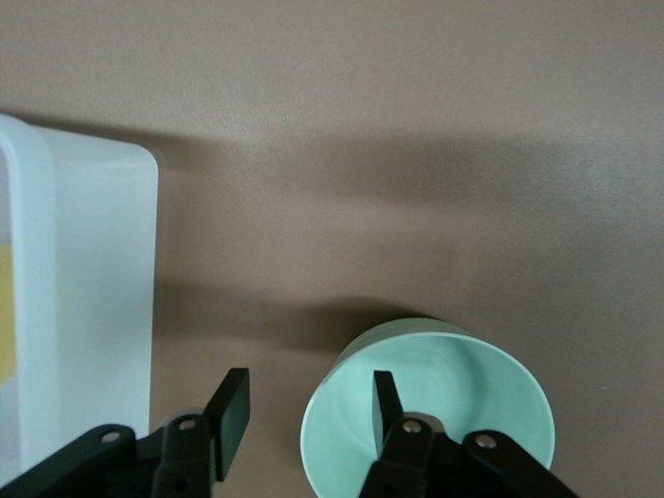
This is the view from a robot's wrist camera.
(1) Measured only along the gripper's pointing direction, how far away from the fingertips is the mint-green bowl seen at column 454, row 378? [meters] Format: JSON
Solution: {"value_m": 0.06}
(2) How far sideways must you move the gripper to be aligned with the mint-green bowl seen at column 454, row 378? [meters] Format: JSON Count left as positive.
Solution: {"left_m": -0.08}
